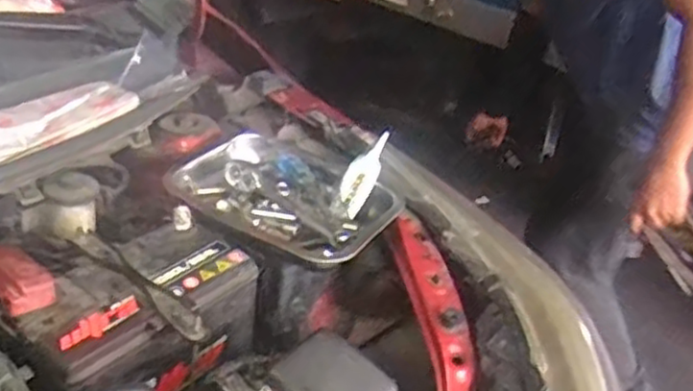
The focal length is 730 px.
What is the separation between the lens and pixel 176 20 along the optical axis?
1.02 meters

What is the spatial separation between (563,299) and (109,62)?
60.9 centimetres

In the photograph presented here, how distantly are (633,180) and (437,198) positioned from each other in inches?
27.07

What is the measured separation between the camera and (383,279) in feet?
3.52

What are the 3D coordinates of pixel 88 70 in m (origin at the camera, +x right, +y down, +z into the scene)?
(-0.306, -0.148, 0.871)

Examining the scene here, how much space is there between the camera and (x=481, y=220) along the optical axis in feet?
3.03

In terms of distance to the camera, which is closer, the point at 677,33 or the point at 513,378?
the point at 513,378

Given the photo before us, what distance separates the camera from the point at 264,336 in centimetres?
88.8

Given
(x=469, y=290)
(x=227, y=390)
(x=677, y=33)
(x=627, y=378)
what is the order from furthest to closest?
1. (x=627, y=378)
2. (x=677, y=33)
3. (x=469, y=290)
4. (x=227, y=390)

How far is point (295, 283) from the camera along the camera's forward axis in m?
0.85

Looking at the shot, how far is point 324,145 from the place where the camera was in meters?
1.01

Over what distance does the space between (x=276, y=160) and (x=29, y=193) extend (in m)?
0.33

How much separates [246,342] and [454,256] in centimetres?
26.1

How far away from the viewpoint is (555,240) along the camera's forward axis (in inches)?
67.29

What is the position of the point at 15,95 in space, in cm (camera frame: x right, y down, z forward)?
(-35.8, -10.8, 79.6)

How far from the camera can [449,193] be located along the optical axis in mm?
962

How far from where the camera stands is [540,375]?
2.419 feet

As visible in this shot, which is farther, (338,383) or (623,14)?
(623,14)

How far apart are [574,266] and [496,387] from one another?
0.99 meters

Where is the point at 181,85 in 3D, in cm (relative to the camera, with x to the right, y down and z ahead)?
(-20.9, -14.0, 92.7)

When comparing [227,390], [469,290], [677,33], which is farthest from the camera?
[677,33]

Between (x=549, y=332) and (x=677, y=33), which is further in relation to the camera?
(x=677, y=33)

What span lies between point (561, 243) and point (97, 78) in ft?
3.77
